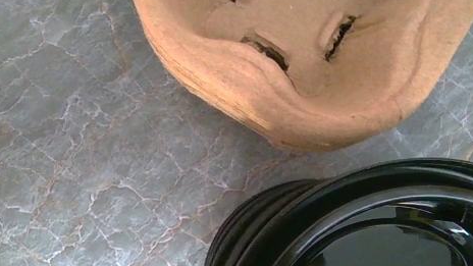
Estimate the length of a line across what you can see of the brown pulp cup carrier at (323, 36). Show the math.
True size ≈ 9.9 cm
Endpoints: (147, 36), (464, 36)
Size in the image = 464 − 147 = 317 px
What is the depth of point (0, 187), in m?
0.193
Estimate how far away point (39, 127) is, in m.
0.194
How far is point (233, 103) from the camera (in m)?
0.126
